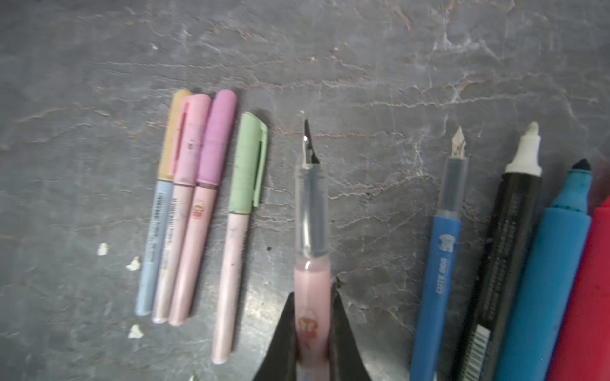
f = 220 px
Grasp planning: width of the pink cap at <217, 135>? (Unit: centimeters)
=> Just about 1.6 centimeters.
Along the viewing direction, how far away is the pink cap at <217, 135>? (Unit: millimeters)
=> Depth: 138 millimeters.
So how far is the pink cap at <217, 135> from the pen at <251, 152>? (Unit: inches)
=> Somewhere around 1.0 inches.
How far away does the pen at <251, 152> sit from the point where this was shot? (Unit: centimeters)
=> The depth is 13.3 centimeters.
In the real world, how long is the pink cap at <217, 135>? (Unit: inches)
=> Roughly 2.3 inches.
